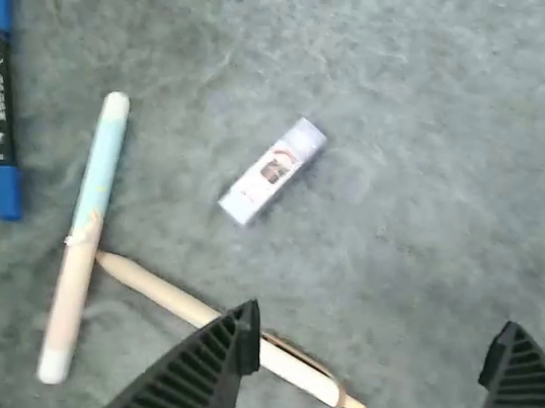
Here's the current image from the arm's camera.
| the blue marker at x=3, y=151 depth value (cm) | 22.8 |
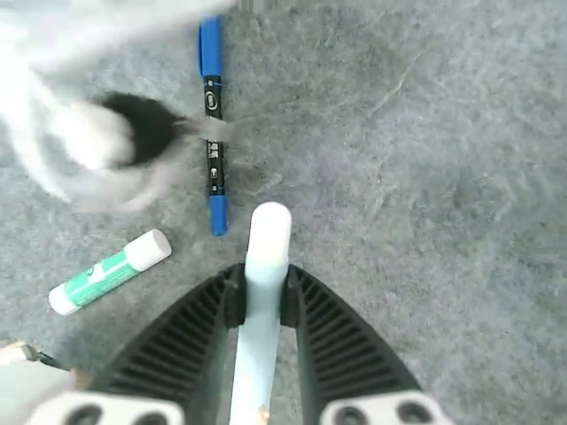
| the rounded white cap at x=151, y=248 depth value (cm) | 25.4 |
